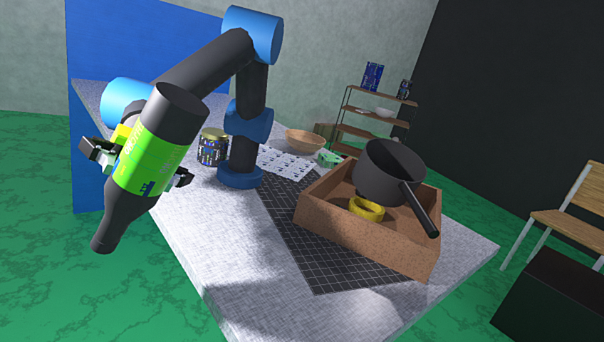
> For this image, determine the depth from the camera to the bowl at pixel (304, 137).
About 126.4 cm.
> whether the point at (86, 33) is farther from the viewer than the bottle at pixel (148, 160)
Yes.
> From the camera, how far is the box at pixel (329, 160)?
About 107.6 cm.
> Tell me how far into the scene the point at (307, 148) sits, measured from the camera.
About 113.2 cm.
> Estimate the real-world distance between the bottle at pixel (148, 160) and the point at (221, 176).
About 45.5 cm.
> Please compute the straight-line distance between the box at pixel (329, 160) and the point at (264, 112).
About 40.6 cm.
